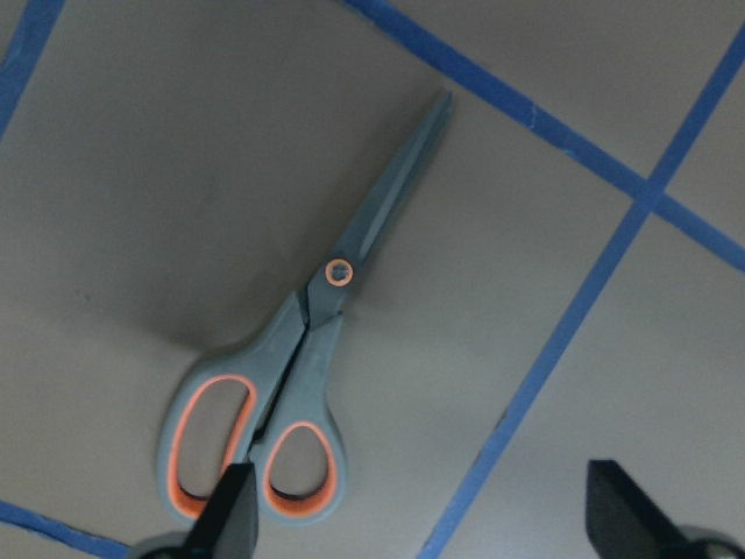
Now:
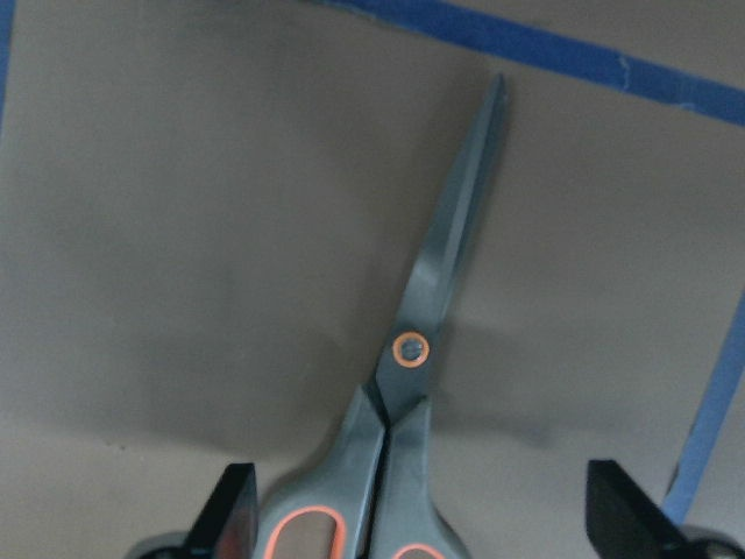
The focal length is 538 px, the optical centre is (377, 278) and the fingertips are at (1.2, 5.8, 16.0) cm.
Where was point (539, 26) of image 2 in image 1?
[484, 66]
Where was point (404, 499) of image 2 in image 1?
[307, 384]
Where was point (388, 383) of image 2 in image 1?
[315, 294]
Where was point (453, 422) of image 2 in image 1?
[355, 338]
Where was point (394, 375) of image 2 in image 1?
[321, 289]
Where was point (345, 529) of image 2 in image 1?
[255, 397]
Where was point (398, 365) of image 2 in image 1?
[327, 281]
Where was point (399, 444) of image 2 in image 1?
[313, 342]
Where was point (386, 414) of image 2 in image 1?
[308, 318]
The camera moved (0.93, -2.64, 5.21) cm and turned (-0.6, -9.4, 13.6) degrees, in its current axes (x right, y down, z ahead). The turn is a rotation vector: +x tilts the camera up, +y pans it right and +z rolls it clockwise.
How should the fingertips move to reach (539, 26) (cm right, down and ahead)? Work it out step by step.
In image 1: (484, 66)
Lens distortion: small
Without the rotation = (484, 66) rotated by (0.6, 9.4, -13.6) degrees = (522, 20)
Disparity in x = 522 - 539 = -17 px
Pixels from centre = 522 - 377 = 145 px
Depth = (focal length * move right - pixels from centre * move ahead) / disparity = (538 * 0.93 - 145 * 5.21) / (-17) = (500.34 - 755.45) / (-17) = -255.11 / (-17) = 15.0 cm
Right of the camera = (x - centre x) * depth / focal length = (539 - 377) * 15.0 / 538 = 4.5 cm
Down from the camera = (y - centre y) * depth / focal length = (26 - 278) * 15.0 / 538 = -7.0 cm
Offset = (right, down, depth) - fingertips = (4.5, -7.0, 15.0) - (1.2, 5.8, 16.0) = (3.3, -12.8, -1.0) cm
Is that point where the fingertips would close? no
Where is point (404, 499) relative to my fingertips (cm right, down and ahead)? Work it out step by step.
In image 1: (307, 384)
Lens distortion: small
Without the rotation = (307, 384) rotated by (0.6, 9.4, -13.6) degrees = (421, 381)
Disparity in y = 381 - 499 = -118 px
Pixels from centre = 381 - 278 = 103 px
Depth = (focal length * move down - pixels from centre * move ahead) / disparity = (538 * (-2.64) - 103 * 5.21) / (-118) = (-1420.32 - 536.63) / (-118) = -1956.95 / (-118) = 16.6 cm
Right of the camera = (x - centre x) * depth / focal length = (404 - 377) * 16.6 / 538 = 0.8 cm
Down from the camera = (y - centre y) * depth / focal length = (499 - 278) * 16.6 / 538 = 6.8 cm
Offset = (right, down, depth) - fingertips = (0.8, 6.8, 16.6) - (1.2, 5.8, 16.0) = (-0.4, 1.0, 0.6) cm
Is that point where the fingertips would close? maybe
